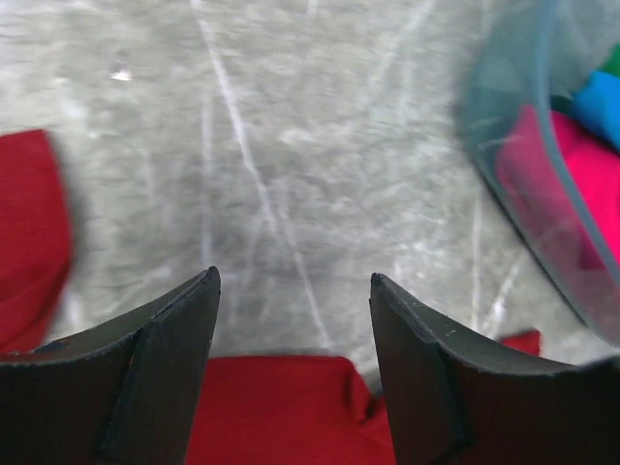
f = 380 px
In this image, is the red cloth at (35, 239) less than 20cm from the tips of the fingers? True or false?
True
